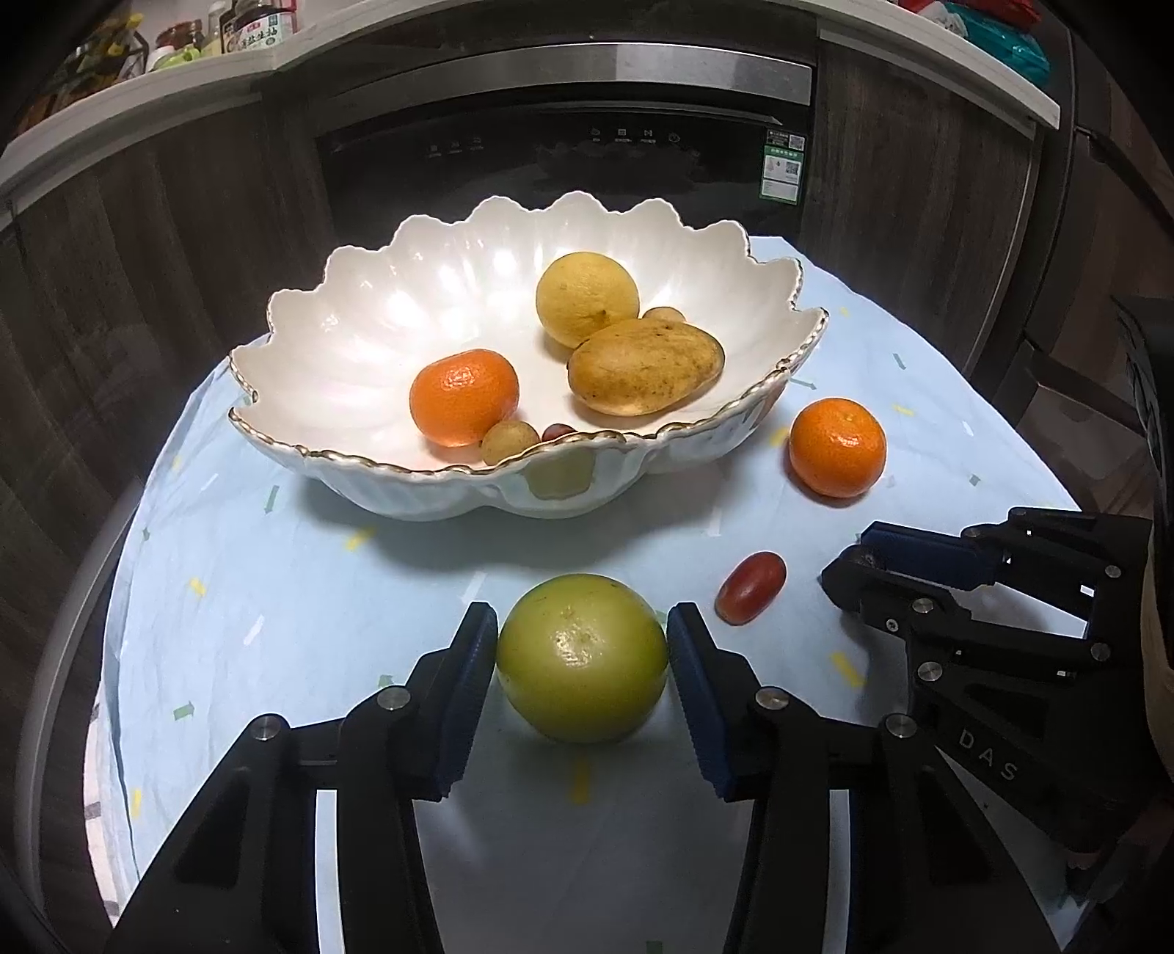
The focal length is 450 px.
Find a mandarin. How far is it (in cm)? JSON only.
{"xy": [467, 392], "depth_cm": 16.8}
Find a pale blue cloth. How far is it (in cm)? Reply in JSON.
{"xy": [263, 594], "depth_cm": 15.0}
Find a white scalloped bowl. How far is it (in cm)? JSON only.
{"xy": [328, 382], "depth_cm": 20.4}
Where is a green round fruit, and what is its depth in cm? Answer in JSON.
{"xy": [580, 647], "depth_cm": 10.0}
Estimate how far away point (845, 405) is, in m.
0.166
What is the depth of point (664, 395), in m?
0.186
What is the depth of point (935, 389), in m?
0.220
